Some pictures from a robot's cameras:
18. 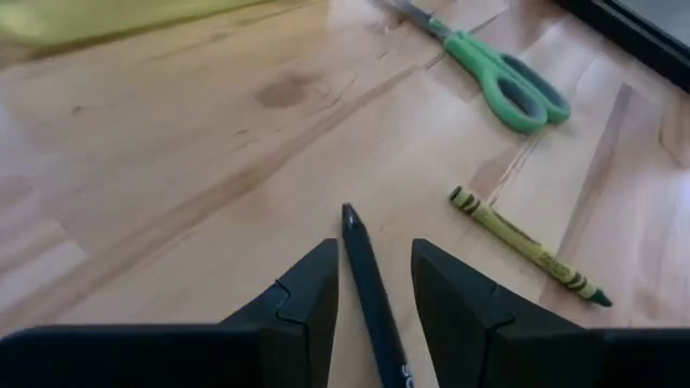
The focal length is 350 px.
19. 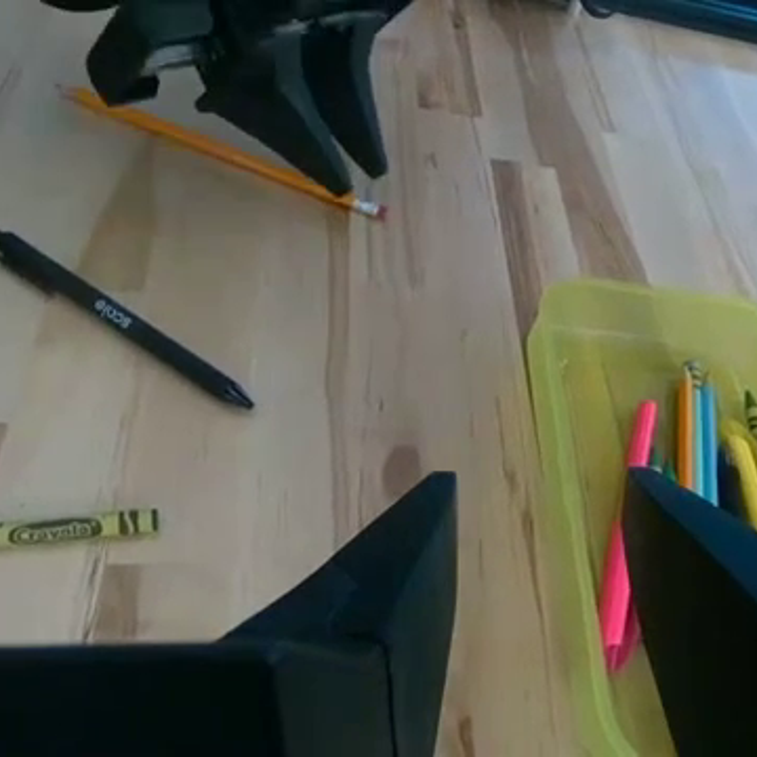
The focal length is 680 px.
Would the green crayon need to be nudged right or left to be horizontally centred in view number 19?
right
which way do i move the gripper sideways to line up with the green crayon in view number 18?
right
